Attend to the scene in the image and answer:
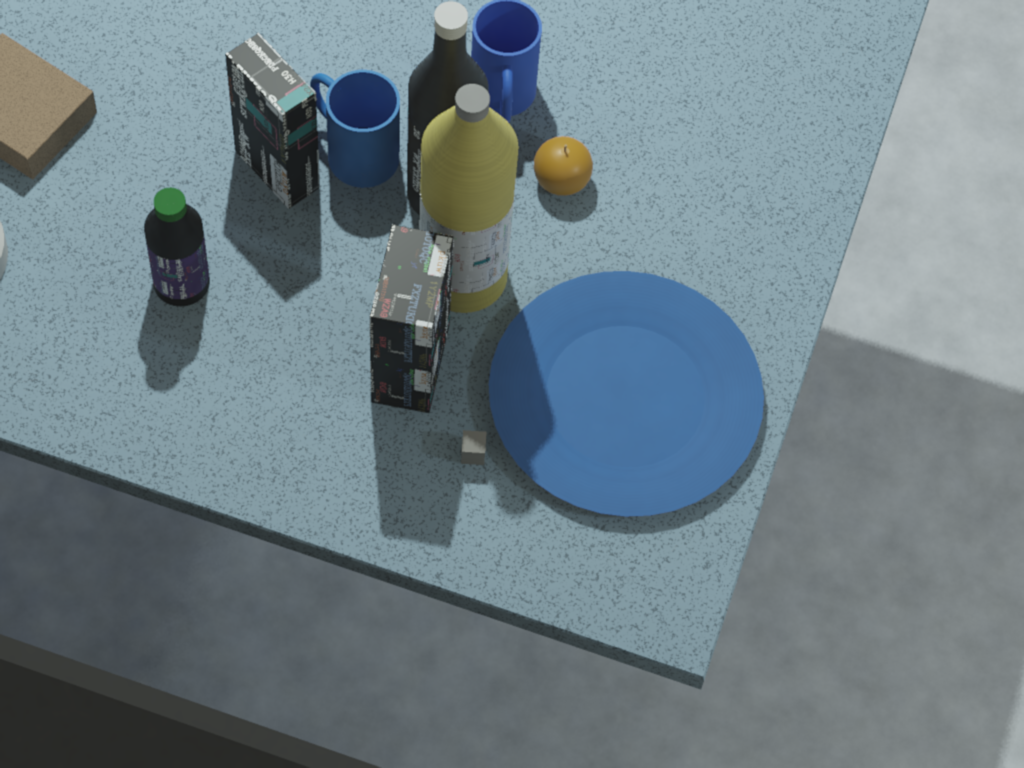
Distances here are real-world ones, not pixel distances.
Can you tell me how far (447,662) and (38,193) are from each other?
79.1 centimetres

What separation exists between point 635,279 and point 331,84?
355mm

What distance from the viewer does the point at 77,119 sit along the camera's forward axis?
2494 mm

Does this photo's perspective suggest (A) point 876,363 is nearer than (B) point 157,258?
No

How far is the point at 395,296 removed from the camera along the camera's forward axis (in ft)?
7.36

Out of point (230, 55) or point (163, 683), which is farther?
point (163, 683)

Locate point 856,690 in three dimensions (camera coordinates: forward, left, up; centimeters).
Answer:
(292.9, -40.7, -36.2)

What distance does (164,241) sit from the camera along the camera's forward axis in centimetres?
232.5

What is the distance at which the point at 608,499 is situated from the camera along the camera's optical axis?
2336 mm

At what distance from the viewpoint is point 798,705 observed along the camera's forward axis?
291.7cm

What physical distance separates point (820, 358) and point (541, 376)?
816mm

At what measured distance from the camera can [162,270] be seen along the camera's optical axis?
7.767 feet

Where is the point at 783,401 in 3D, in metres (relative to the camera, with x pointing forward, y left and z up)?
(2.407, -0.264, -0.017)

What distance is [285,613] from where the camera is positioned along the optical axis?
2941 millimetres

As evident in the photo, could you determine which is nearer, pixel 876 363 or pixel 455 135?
pixel 455 135

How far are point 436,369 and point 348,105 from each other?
30.3cm

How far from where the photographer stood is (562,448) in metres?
2.37
